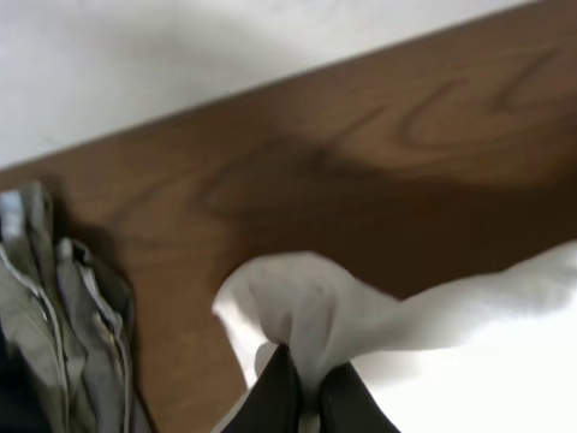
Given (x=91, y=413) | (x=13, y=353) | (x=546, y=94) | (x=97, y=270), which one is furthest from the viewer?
(x=546, y=94)

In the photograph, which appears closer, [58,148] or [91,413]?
[91,413]

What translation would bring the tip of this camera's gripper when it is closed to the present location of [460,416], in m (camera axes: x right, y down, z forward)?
(0.122, 0.113, 0.182)

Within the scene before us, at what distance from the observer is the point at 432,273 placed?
1.086 ft

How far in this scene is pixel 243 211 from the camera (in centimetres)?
36.1

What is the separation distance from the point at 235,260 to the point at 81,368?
5.39 inches

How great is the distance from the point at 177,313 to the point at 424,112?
11.75 inches

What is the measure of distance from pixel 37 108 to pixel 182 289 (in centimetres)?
19.6

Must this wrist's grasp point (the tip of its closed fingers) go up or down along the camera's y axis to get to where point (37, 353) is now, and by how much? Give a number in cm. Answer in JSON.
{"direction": "down", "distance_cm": 5.5}

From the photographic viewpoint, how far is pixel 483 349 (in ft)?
0.86

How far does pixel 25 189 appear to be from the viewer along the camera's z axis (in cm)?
32.4

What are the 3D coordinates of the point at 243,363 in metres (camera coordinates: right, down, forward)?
(-0.036, 0.118, 0.315)

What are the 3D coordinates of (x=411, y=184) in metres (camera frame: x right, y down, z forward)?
(0.115, -0.030, 0.358)

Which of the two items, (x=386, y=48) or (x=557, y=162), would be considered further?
(x=386, y=48)

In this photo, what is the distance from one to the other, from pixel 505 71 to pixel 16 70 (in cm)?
43.9

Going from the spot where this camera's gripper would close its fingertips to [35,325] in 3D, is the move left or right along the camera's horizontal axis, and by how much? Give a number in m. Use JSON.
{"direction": "left", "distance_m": 0.171}

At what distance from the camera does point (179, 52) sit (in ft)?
1.09

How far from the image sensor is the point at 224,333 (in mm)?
328

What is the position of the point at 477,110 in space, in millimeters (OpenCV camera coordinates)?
(189, -106, 377)

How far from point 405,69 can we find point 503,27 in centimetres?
12.3

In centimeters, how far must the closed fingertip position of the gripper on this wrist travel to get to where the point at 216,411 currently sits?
25.3

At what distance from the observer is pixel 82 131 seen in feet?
1.26

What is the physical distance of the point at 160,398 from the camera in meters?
0.32

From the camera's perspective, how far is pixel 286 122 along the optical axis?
38.7 centimetres

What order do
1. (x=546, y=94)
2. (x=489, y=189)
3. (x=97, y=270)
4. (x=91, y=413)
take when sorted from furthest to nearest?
1. (x=546, y=94)
2. (x=489, y=189)
3. (x=97, y=270)
4. (x=91, y=413)

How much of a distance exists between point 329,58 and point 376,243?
0.648 feet

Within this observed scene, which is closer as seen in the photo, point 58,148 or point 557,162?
point 557,162
